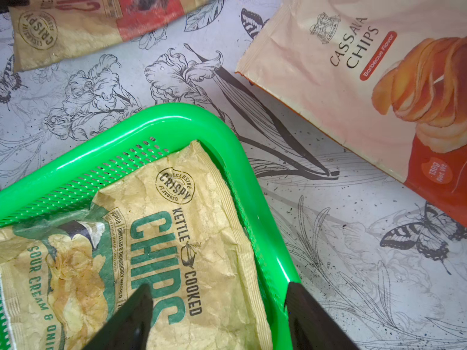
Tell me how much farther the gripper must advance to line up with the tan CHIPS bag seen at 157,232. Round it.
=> 13 centimetres.
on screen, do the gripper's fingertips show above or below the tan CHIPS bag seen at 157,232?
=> Below.
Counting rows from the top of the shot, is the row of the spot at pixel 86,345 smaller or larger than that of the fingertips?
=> Larger.
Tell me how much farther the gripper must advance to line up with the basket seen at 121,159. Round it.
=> 12 centimetres.
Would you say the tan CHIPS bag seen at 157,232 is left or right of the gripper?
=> Left.
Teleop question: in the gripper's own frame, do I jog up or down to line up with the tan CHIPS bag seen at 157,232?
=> Down.
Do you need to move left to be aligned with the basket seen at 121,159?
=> Yes.
